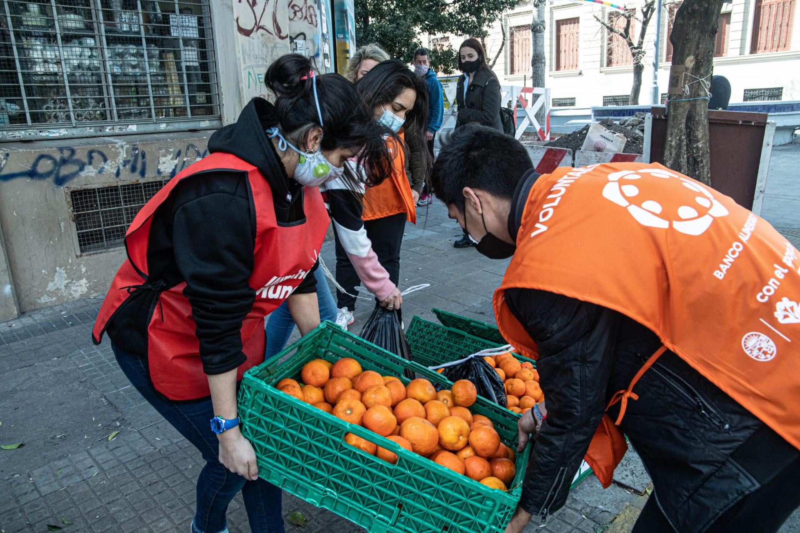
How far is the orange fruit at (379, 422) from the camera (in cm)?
177.6
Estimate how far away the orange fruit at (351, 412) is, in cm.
179.4
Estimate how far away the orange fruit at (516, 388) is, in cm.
267.0
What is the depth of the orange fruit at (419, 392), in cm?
203.7
